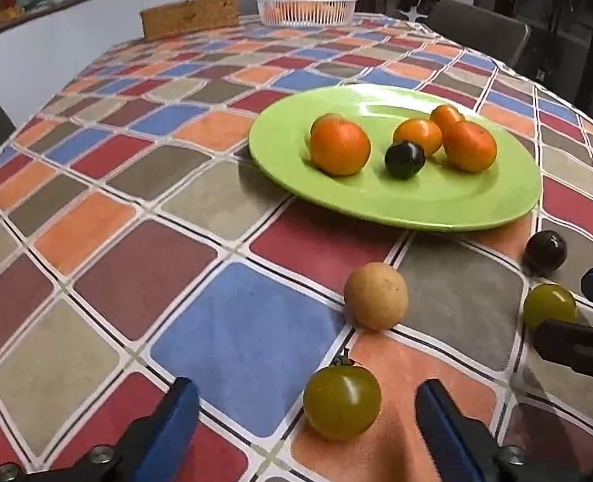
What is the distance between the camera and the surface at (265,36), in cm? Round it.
67
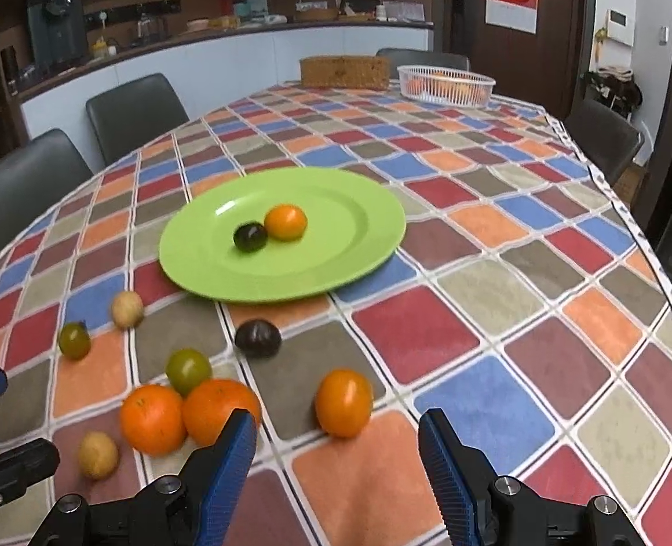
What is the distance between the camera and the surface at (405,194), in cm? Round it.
38
